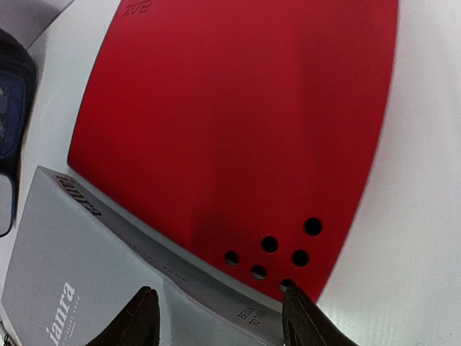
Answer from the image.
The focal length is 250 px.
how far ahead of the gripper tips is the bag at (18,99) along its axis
Roughly 209 mm.
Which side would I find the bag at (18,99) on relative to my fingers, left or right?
I'm going with left.
